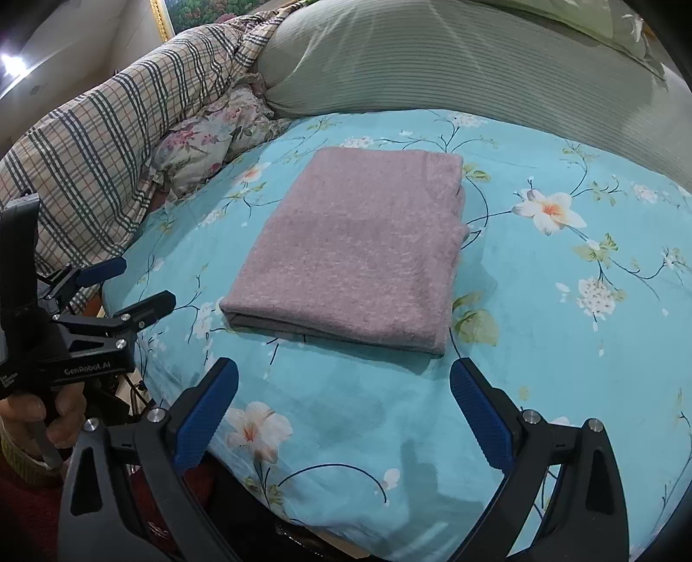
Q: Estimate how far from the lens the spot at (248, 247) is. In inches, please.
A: Depth: 14.0 in.
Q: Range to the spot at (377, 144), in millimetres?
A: The camera is 461 mm from the spot at (377, 144).
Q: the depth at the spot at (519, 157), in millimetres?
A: It's about 342 mm away.
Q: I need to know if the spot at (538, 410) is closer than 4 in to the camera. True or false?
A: false
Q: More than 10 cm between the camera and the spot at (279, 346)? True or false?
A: true
